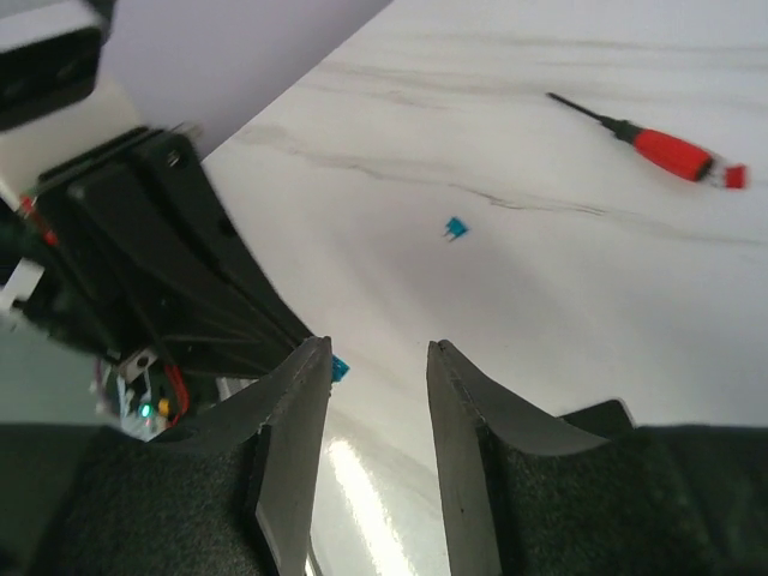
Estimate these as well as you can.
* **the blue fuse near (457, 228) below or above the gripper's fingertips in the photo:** above
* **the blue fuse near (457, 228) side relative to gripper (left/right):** right
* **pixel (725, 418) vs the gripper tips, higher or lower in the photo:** lower
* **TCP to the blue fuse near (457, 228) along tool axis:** 23 cm
